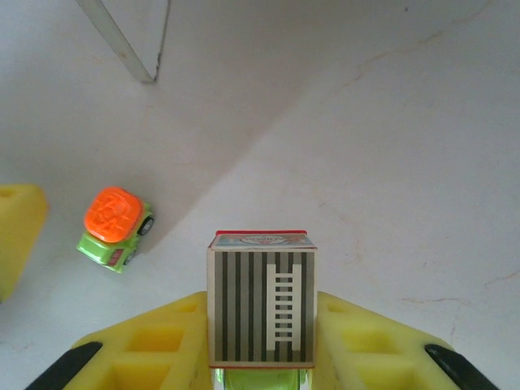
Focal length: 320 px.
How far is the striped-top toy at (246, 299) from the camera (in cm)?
7.9
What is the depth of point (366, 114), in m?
0.215
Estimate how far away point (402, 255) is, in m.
0.204
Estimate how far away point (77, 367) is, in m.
0.056
